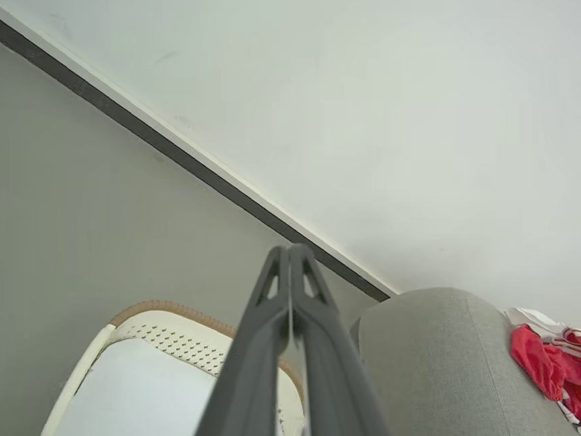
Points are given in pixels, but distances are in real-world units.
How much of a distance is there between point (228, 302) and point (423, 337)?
1.201 ft

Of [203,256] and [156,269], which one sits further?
[203,256]

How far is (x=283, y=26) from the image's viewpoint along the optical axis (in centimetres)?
55.7

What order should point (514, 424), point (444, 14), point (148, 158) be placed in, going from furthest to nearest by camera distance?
point (148, 158)
point (444, 14)
point (514, 424)

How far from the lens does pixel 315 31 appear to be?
55.6cm

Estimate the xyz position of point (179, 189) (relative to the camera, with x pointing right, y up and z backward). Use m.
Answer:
(-0.245, 0.063, -0.715)

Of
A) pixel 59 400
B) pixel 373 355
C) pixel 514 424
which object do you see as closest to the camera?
pixel 59 400

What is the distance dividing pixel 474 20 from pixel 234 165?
0.512 metres

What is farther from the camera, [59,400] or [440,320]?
[440,320]

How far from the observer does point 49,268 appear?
456mm

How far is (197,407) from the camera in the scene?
0.435 metres

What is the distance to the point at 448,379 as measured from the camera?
500 mm

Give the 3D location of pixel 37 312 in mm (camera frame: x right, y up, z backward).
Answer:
(-340, -126, -418)

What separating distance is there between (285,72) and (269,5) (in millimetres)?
108

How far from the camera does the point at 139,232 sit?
1.940 feet

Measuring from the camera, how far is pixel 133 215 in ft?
1.976

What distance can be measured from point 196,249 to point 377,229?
44.7 cm

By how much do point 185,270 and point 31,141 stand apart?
1.138ft

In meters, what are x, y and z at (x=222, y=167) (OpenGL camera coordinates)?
(-0.156, 0.115, -0.744)

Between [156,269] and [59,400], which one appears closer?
[59,400]

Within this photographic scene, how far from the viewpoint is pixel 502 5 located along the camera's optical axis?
50.7cm

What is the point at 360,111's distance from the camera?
2.096 feet

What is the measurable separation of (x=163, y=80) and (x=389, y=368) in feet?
2.255
